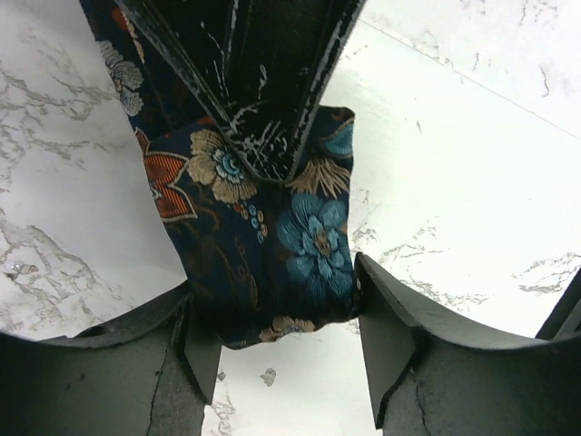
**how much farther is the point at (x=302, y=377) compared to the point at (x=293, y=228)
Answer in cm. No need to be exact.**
The point at (x=302, y=377) is farther by 8 cm.

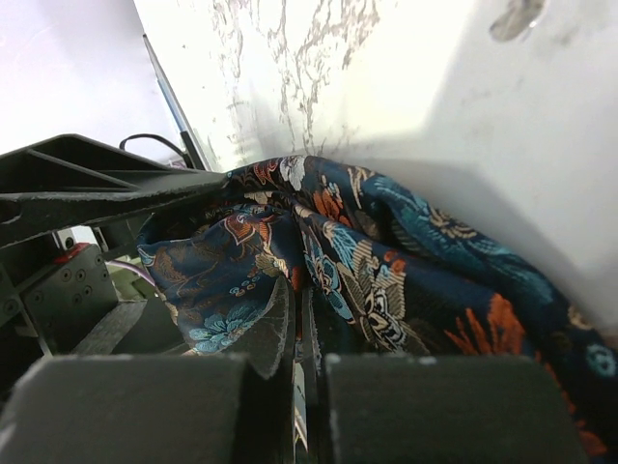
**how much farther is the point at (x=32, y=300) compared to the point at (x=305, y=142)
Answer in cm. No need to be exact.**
The point at (x=32, y=300) is farther by 5 cm.

